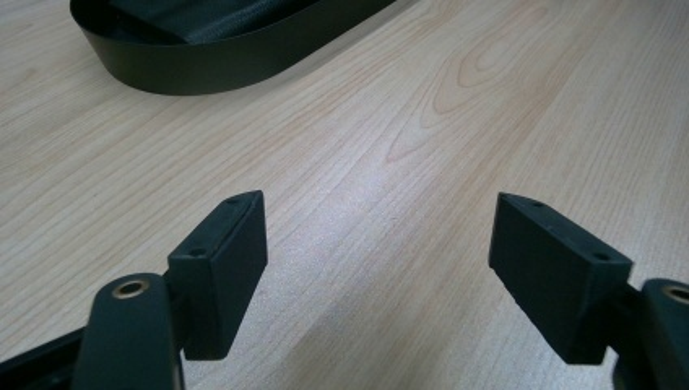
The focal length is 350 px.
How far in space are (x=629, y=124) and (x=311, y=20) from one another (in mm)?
187

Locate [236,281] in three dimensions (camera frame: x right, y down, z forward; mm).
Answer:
(-24, 19, 78)

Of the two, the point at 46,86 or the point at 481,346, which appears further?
the point at 46,86

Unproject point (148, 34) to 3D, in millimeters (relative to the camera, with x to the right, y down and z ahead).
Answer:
(-124, -101, 221)

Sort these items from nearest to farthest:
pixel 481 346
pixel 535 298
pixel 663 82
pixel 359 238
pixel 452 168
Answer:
1. pixel 535 298
2. pixel 481 346
3. pixel 359 238
4. pixel 452 168
5. pixel 663 82

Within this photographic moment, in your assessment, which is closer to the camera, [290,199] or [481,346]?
[481,346]

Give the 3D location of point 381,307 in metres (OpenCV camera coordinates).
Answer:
(0.013, 0.041, 0.128)

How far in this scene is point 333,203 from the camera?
0.157 metres

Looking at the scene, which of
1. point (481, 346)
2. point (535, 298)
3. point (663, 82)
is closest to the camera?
point (535, 298)

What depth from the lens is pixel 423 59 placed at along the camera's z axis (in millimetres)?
225

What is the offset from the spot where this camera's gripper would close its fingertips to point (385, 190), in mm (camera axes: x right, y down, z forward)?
(9, -9, 48)

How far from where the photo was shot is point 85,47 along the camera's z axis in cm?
23.7

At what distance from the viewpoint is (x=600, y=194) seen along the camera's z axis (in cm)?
15.9

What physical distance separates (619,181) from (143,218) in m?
0.217

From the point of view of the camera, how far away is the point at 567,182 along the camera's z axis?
16.3 cm

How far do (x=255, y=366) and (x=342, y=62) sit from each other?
7.08 inches

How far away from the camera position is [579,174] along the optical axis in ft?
0.543

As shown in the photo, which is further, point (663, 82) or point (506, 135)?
point (663, 82)

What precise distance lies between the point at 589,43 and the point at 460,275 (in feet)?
0.667

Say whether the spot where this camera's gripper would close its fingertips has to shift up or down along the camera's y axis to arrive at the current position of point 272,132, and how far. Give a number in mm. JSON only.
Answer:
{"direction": "up", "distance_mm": 41}

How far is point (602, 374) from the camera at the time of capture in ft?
0.326

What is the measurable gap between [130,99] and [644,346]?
240 millimetres

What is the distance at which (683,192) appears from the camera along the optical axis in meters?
0.159

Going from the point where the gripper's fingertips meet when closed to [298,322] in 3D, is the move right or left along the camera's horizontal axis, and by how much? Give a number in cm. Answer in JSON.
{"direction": "left", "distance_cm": 2.6}

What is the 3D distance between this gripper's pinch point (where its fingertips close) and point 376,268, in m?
0.032

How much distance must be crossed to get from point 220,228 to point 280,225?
74mm

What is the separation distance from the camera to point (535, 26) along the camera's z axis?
247 millimetres
